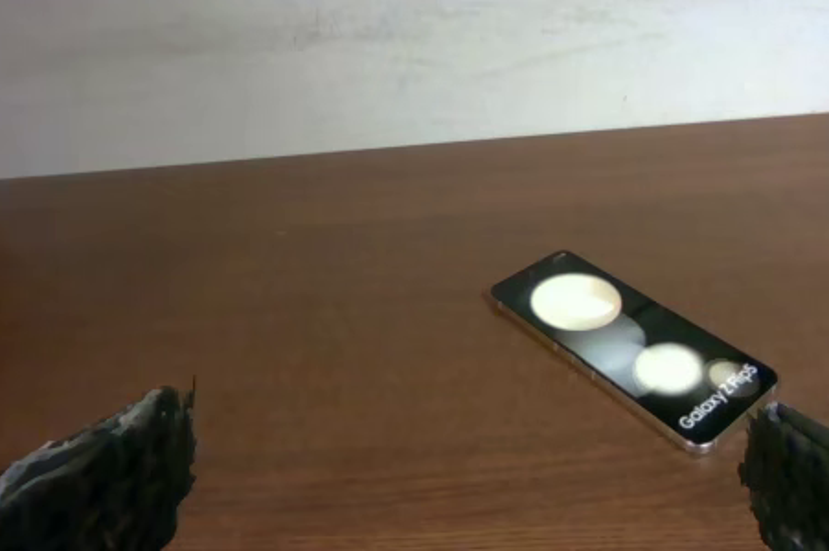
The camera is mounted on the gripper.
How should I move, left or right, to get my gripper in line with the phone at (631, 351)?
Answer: right
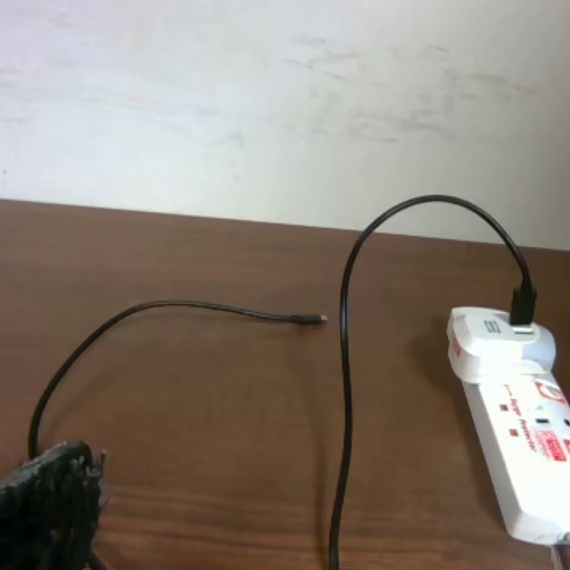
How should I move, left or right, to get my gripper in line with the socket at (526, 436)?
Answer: right
